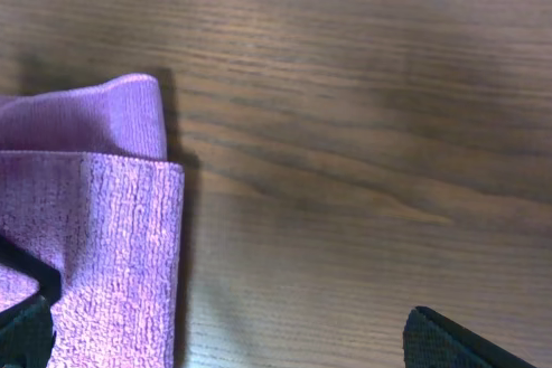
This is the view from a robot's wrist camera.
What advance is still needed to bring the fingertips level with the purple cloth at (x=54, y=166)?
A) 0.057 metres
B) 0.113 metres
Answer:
B) 0.113 metres
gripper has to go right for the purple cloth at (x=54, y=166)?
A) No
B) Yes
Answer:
A) No
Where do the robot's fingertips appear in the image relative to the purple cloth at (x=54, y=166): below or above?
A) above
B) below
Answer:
B) below
